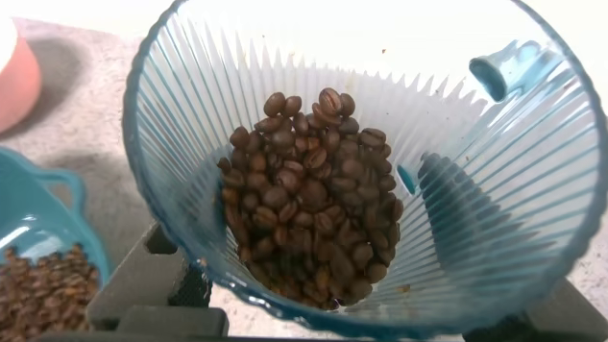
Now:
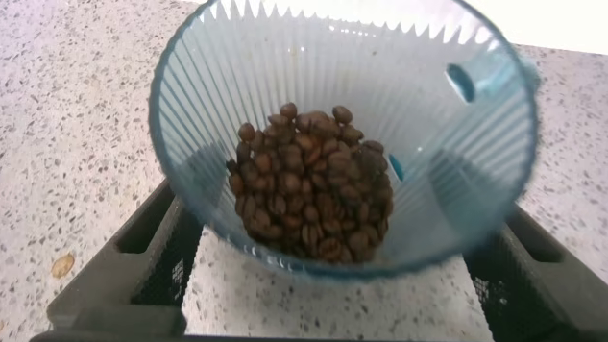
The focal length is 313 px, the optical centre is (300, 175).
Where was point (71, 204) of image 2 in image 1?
hidden
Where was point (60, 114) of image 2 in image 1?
hidden
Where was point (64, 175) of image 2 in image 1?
hidden
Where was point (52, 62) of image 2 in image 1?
hidden
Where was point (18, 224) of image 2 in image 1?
hidden
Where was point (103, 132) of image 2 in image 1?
hidden
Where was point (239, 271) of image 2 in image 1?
hidden
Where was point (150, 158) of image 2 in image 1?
hidden
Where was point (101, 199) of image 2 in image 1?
hidden
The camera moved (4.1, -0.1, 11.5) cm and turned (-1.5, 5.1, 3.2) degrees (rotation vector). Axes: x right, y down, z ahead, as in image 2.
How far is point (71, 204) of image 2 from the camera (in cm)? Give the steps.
In image 1: hidden, so can't triangulate
Depth by eye ≈ 17.0 cm
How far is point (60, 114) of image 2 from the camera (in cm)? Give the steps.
In image 1: hidden, so can't triangulate
Depth by eye ≈ 19.5 cm
